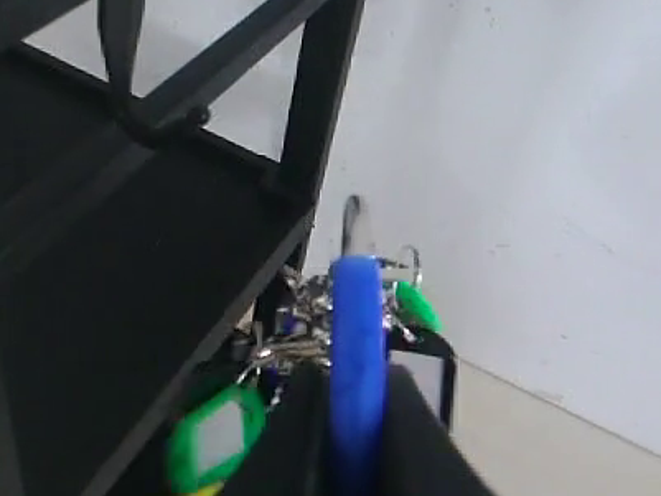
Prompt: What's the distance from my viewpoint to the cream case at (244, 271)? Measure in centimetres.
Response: no cream case visible

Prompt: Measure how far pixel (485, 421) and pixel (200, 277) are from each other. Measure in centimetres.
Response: 27.4

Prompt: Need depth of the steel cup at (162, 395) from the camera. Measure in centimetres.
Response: not in this picture

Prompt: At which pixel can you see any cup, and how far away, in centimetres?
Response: no cup in view

